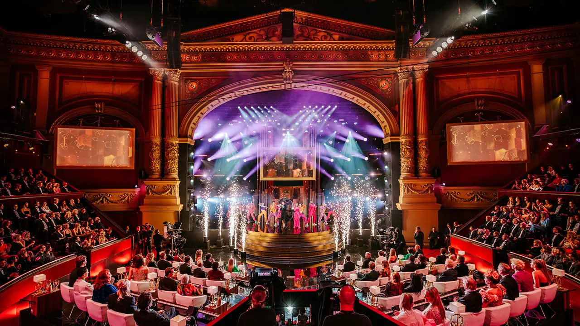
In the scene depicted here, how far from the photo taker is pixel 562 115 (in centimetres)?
1191

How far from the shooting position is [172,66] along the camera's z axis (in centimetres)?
1019

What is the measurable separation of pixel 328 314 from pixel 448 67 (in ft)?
40.4

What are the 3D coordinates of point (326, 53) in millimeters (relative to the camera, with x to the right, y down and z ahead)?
(1545, -4636, 13375)

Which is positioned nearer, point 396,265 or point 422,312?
point 422,312

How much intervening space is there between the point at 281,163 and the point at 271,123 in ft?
7.44

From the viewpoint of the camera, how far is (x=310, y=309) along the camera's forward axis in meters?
5.11

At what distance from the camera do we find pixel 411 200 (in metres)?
12.6

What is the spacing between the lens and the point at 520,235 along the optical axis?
29.1ft

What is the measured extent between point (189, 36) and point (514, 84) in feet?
43.8

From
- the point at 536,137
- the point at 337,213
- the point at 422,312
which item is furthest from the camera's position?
the point at 337,213

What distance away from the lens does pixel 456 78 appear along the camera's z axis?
13.1 meters

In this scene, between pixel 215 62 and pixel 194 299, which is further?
pixel 215 62

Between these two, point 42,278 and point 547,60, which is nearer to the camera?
point 42,278

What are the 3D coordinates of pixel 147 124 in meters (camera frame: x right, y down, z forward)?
(-6.00, -1.64, 13.34)

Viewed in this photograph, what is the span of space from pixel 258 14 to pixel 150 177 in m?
8.02

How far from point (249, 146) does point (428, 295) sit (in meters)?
14.3

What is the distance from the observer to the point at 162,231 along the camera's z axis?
12633mm

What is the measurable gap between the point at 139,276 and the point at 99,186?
8.16 meters

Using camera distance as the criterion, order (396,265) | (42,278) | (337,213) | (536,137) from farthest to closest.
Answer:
(337,213), (536,137), (396,265), (42,278)

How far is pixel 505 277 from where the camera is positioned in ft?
16.5

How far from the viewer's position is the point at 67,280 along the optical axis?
7.95 metres

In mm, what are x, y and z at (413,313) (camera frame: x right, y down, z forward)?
(1678, 2040, 4273)
